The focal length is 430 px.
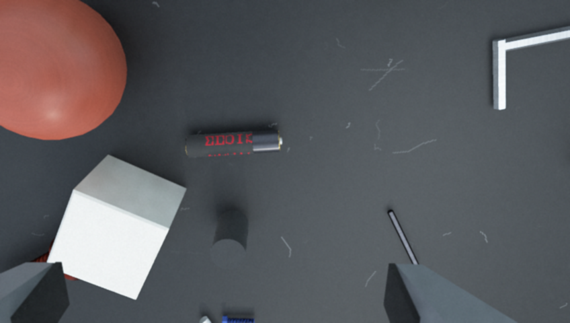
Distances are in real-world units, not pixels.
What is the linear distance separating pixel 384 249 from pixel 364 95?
87 mm

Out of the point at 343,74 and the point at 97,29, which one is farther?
the point at 343,74

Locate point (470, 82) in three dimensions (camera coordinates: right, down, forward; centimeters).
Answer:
(8.7, -3.7, 20.5)

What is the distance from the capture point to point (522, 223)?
0.767 feet

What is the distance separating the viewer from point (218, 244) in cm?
20.2

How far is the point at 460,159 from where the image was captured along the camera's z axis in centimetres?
21.9

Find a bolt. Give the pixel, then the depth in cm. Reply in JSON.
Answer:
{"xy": [236, 320], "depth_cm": 25.1}

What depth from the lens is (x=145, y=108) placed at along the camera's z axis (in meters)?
0.21

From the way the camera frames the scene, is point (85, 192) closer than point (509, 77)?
Yes

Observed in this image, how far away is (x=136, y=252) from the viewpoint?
18.7 cm

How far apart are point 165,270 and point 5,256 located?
8.6 cm

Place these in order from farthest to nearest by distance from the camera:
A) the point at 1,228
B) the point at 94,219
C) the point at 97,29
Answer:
1. the point at 1,228
2. the point at 94,219
3. the point at 97,29

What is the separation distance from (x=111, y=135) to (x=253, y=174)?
0.07m

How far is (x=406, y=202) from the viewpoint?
0.747 feet

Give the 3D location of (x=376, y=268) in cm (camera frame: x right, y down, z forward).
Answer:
(5.1, 6.0, 24.3)

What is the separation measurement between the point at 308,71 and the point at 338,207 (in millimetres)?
73

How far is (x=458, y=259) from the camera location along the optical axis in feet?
0.79

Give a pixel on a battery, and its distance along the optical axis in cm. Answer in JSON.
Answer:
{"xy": [233, 143], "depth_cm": 20.3}

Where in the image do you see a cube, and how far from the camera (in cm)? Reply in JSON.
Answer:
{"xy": [115, 225], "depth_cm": 18.2}

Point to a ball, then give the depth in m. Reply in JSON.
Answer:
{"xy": [57, 68], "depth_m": 0.147}

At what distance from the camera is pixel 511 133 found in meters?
0.21
